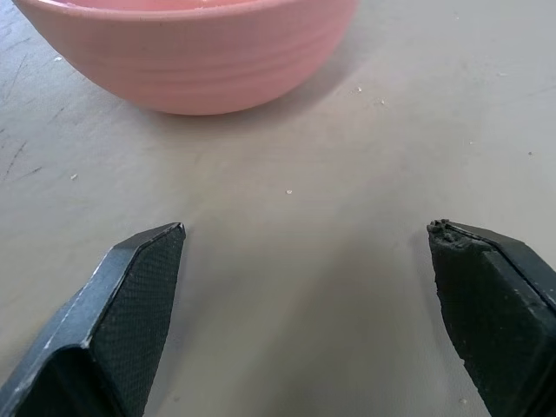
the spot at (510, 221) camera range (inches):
4
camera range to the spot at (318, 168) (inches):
5
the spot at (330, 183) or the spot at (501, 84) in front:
spot at (330, 183)
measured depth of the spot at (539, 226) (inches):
4
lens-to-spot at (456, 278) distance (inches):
3
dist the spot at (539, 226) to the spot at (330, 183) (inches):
3
